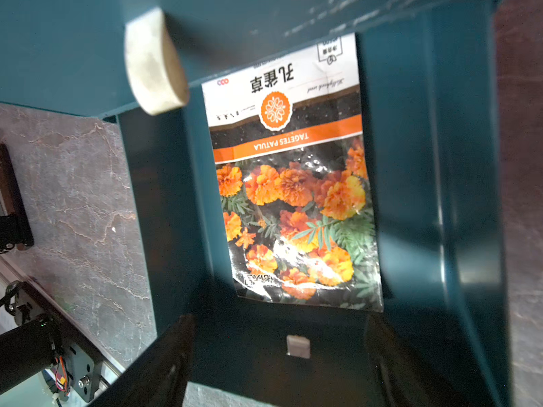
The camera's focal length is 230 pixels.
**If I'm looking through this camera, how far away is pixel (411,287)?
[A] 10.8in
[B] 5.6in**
B

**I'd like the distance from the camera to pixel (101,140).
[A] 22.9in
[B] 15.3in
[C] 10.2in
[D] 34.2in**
C

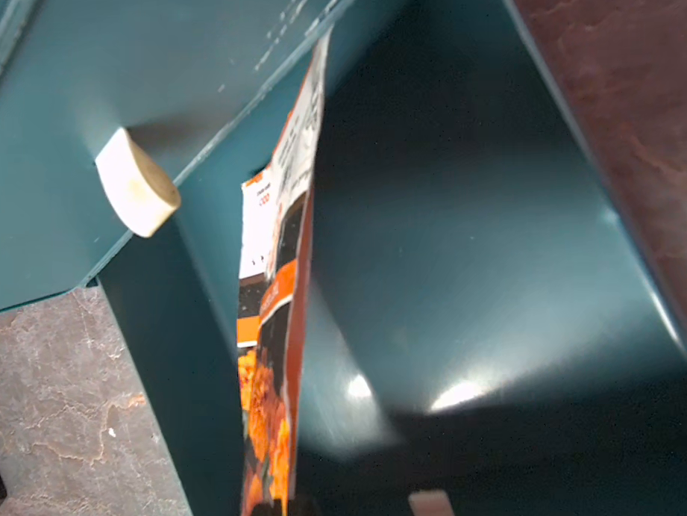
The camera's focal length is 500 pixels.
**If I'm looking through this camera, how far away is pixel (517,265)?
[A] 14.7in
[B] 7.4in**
B

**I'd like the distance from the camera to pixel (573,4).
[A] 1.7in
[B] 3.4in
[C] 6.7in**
C

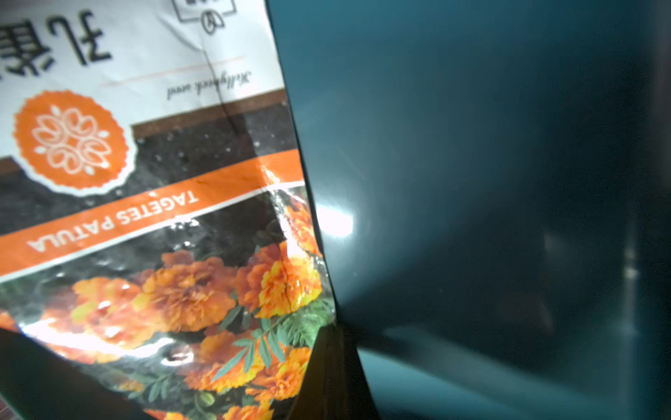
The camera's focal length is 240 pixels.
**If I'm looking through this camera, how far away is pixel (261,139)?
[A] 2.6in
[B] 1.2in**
A

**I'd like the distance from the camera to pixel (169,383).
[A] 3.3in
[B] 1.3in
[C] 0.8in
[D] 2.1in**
A

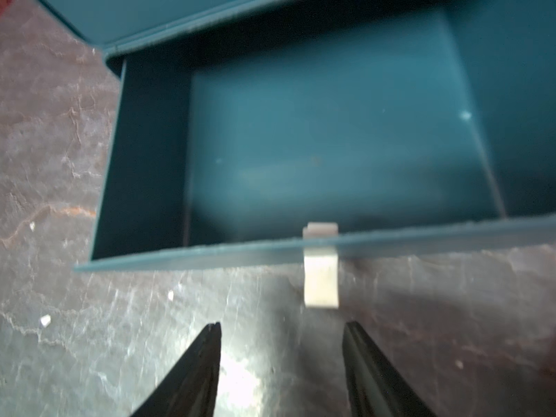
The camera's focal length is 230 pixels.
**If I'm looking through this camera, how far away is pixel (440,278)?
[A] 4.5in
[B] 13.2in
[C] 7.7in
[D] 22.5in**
A

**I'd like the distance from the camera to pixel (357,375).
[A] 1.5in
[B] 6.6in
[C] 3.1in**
C

